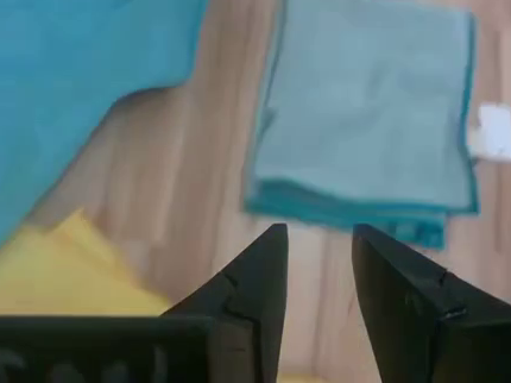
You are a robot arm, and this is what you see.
The gripper lines up with the white tag by moving to the right.
Compared with the pale blue microfiber towel at column 359, row 161, the white tag sits to the right in the photo.
The vertical direction in the picture that takes the cloth at column 42, row 33 to the white tag is down.
